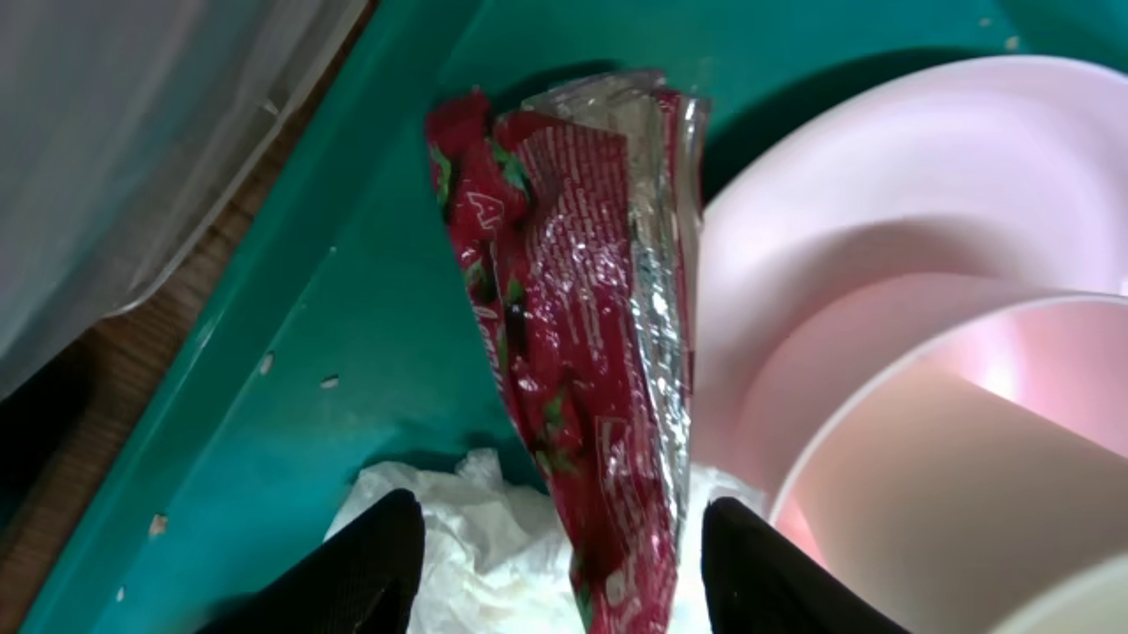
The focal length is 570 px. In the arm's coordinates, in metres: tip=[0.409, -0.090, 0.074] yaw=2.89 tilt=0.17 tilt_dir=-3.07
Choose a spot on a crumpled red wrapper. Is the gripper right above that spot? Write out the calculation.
Crumpled red wrapper: pixel (582, 335)
Spot straight below the gripper: (539, 420)
Offset right in the picture ≈ 0.009 m
Offset up in the picture ≈ 0.019 m
Picture right, in the arm's axes = (cos(yaw), sin(yaw)) = (cos(2.89), sin(2.89)) = (-0.969, 0.249)
Picture up, in the arm's axes = (-sin(yaw), cos(yaw)) = (-0.249, -0.969)
Move = offset right * picture right + offset up * picture up = 0.009 * (-0.969, 0.249) + 0.019 * (-0.249, -0.969) = (-0.013, -0.016) m
Goal = tip + move = (0.409, -0.090) + (-0.013, -0.016) = (0.396, -0.106) m
Length of the move = sqrt((-0.013)^2 + (-0.016)^2) = 0.021 m
Lined up (within 0.02 m)? 0.021 >= 0.02, so no
